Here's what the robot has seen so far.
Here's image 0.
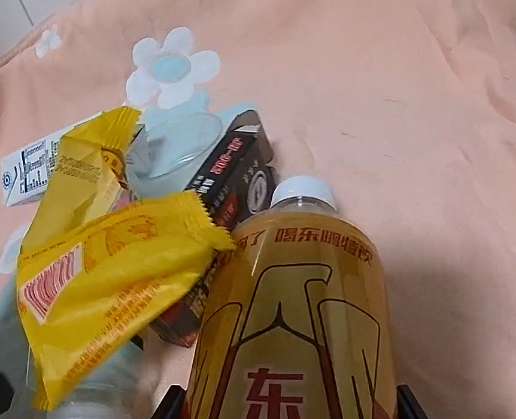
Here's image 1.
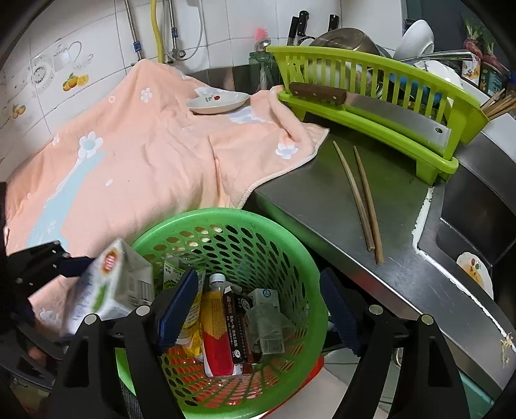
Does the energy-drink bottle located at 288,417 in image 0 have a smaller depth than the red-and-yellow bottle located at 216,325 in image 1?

Yes.

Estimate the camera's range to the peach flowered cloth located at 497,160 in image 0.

0.201 metres.

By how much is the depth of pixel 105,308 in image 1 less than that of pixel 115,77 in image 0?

0.272 metres.

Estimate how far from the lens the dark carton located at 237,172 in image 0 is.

0.186 metres.

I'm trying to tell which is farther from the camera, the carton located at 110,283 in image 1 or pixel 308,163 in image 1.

Pixel 308,163 in image 1.

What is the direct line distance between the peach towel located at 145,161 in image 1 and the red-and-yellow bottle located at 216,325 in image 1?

0.310 metres.

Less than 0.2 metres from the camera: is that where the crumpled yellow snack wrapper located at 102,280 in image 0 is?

Yes.

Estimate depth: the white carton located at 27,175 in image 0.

0.233 metres.

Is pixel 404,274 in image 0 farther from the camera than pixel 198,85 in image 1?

No.

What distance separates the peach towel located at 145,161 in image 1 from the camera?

0.319 metres.

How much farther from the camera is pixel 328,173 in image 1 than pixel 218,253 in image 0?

0.146 metres.

